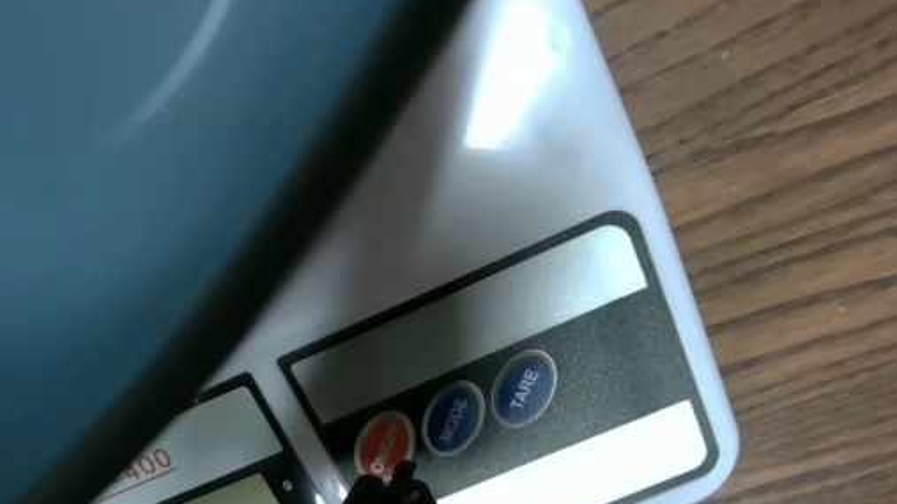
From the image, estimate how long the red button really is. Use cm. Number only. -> 1.4
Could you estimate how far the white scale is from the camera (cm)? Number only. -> 10.4
